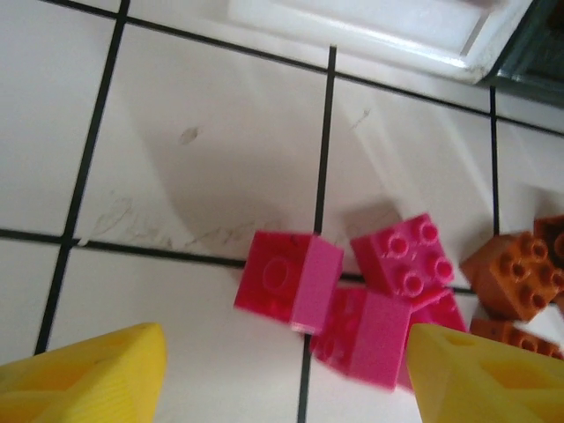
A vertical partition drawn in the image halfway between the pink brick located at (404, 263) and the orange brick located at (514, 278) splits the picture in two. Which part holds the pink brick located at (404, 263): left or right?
left

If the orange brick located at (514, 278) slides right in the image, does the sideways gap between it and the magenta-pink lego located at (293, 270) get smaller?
no

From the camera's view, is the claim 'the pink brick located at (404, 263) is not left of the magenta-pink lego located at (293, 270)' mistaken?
no

